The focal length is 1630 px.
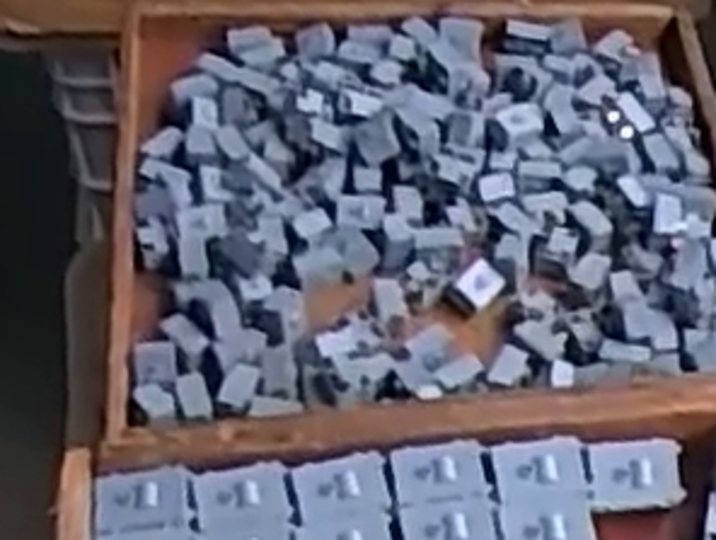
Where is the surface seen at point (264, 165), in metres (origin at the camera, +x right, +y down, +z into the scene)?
(-0.060, -0.068, 1.086)

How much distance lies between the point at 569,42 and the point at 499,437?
69.4cm

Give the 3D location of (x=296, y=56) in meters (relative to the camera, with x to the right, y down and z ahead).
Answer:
(-0.042, -0.148, 1.165)

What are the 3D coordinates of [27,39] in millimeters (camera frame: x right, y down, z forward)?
(-278, -194, 1436)

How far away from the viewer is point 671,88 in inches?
46.40

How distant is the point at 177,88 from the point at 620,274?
0.331 meters

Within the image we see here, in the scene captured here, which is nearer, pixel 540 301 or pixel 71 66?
pixel 540 301

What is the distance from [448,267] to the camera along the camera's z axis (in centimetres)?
105.0

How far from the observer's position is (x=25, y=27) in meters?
1.419

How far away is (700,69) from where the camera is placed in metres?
1.186

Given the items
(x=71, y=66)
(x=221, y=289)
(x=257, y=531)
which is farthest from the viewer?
(x=71, y=66)

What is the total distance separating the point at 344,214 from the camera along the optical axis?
3.510 ft

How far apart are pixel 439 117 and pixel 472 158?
4.2 cm

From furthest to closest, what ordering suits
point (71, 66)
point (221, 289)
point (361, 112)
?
point (71, 66), point (361, 112), point (221, 289)

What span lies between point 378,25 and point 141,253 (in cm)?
26.9

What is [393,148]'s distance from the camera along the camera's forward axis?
1096 millimetres

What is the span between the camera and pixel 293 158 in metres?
1.093

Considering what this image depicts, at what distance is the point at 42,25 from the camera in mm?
1389

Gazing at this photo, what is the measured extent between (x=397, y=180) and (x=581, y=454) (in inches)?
21.93

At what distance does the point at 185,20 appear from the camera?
1191 millimetres

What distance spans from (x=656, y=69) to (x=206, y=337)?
0.418m

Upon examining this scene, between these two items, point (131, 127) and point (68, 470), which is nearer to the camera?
point (68, 470)

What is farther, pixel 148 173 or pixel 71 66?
pixel 71 66
